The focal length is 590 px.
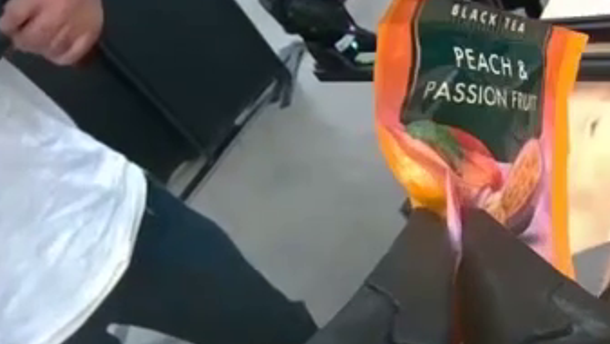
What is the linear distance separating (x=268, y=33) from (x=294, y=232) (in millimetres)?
1430

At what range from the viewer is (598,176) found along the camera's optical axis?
0.447 metres

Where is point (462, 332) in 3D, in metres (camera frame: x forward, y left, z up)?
(0.086, -0.024, -0.024)

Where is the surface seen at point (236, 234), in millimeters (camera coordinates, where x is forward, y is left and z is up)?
(2095, 227, -213)

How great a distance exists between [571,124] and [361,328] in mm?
495

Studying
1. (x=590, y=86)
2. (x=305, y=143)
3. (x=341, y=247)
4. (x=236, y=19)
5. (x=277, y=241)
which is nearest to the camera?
(x=590, y=86)

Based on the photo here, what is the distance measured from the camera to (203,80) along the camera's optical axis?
2.385m

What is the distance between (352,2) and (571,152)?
2639mm

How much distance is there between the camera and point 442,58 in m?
0.113

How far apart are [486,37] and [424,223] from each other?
44 mm

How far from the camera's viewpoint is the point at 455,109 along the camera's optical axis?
0.368 feet

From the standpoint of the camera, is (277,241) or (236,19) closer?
(277,241)

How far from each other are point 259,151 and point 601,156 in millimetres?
1966

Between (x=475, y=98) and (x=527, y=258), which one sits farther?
(x=475, y=98)

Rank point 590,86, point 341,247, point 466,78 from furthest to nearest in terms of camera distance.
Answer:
point 341,247
point 590,86
point 466,78

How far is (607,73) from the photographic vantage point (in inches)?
19.66

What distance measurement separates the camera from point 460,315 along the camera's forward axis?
86 millimetres

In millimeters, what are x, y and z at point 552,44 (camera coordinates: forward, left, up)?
(118, -53, 27)

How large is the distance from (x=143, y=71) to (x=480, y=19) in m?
2.239

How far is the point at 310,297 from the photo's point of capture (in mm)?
1697

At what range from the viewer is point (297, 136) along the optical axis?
228.8 cm

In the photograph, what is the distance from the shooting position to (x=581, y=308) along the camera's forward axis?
6.5 cm

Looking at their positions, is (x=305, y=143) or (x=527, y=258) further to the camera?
(x=305, y=143)
